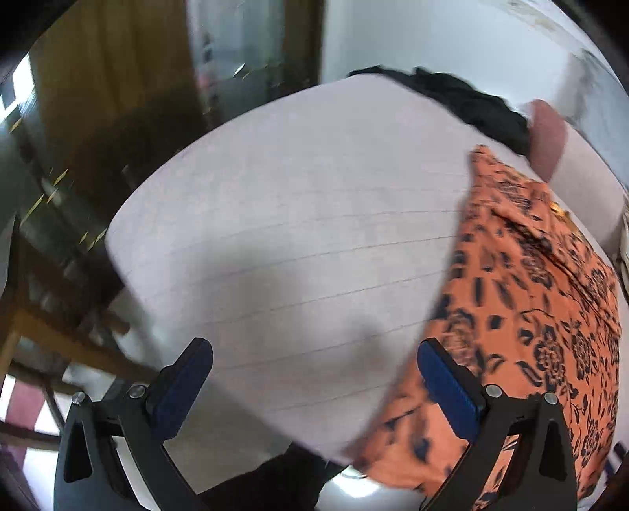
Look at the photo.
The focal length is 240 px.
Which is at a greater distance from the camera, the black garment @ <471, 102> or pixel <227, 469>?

pixel <227, 469>

